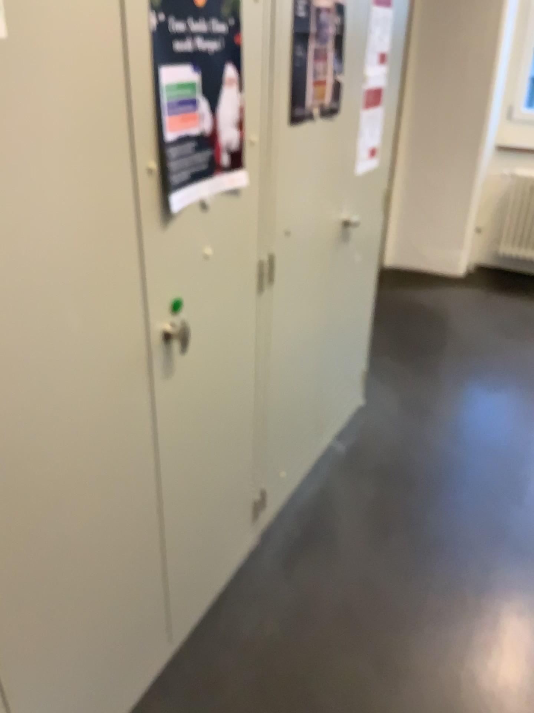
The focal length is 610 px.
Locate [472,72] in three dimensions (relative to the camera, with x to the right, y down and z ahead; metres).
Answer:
(1.31, -1.74, 3.84)

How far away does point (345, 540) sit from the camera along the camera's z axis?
6.72 ft

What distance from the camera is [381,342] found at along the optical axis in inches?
133

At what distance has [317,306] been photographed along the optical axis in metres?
2.01

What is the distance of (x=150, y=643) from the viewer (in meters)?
1.53

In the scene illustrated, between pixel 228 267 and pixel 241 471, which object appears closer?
pixel 228 267

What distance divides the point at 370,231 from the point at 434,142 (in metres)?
2.11

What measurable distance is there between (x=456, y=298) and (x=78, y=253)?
3552mm

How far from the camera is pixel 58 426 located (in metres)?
1.03

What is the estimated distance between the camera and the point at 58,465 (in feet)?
3.47

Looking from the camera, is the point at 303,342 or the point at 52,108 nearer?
the point at 52,108

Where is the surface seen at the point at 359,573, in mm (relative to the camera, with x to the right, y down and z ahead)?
(293, 709, 1919)

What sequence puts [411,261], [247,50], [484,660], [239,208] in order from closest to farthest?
[247,50], [239,208], [484,660], [411,261]

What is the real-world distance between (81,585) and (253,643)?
2.26 ft

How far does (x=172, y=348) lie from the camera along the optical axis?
1.30m

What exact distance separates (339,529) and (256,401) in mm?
629

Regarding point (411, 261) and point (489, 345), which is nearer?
point (489, 345)

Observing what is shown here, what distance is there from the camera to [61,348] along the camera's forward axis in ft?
3.28

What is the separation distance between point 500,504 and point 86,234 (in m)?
1.87

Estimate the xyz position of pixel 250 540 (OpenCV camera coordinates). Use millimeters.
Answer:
(-51, 627, 1994)

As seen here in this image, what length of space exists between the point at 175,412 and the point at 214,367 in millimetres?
146

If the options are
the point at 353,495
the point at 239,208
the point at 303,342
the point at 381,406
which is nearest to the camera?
the point at 239,208

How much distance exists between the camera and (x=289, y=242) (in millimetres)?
1717
